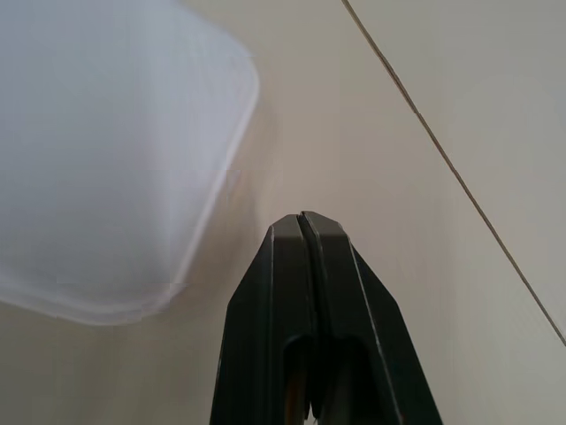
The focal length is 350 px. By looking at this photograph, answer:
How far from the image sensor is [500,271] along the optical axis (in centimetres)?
16.8

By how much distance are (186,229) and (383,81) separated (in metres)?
0.119

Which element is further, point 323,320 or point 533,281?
point 533,281

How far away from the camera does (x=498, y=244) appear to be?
0.171 m

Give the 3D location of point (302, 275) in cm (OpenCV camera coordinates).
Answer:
(0.4, 1.2, 6.5)

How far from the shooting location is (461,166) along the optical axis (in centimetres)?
17.1

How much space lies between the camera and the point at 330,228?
7.6 centimetres

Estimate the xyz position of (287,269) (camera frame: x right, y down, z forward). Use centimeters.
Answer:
(0.2, 1.1, 6.5)

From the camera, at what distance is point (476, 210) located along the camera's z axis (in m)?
0.171

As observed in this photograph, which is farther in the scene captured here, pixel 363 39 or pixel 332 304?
pixel 363 39

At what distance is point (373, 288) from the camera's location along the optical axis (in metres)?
0.064

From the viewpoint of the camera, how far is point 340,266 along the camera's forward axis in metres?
0.067

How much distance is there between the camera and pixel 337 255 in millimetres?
69

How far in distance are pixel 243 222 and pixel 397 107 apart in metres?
0.100

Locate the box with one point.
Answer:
[114,150]
